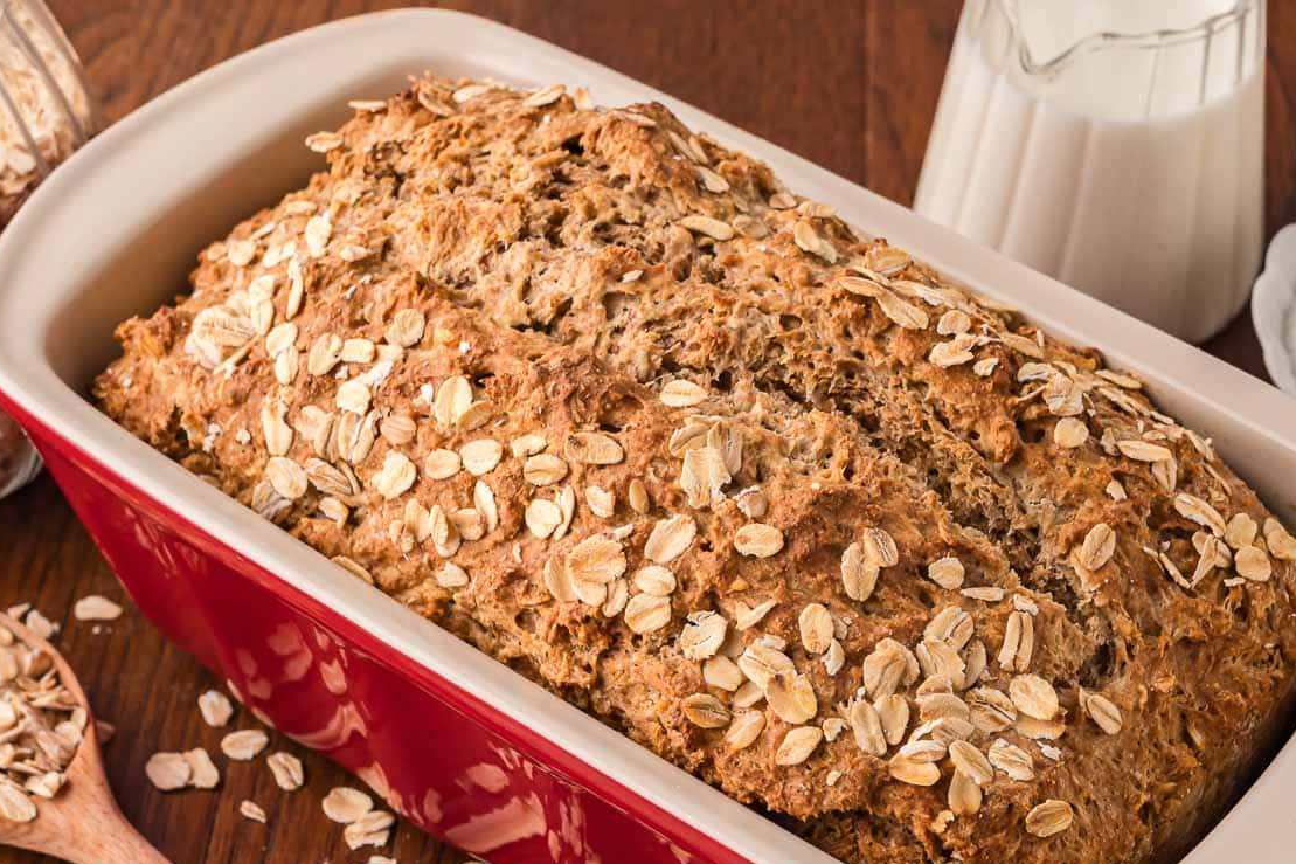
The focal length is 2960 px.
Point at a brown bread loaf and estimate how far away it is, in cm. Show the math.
Location: (749, 489)
Endpoints: (235, 236), (1263, 751)
Apparent span = sqrt((1263 - 235)^2 + (751 - 236)^2) = 1150 px
Real span ≈ 20.0 cm
Depth = focal length * real span / apparent span = 2960 * 20.0 / 1150 = 51.5 cm
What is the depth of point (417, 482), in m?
0.518
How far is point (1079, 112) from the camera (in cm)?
61.2
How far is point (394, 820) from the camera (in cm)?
58.0
